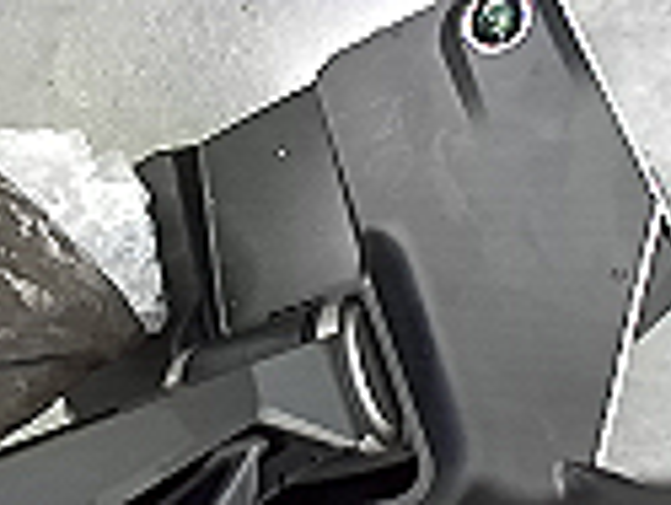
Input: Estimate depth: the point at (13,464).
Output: The depth is 17.4 centimeters.
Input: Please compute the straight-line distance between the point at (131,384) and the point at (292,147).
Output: The distance is about 31.1 centimeters.
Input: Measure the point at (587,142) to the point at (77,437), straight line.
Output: The distance is about 38.5 centimeters.
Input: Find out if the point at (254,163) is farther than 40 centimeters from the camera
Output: Yes
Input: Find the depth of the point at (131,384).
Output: The depth is 52.3 centimeters.
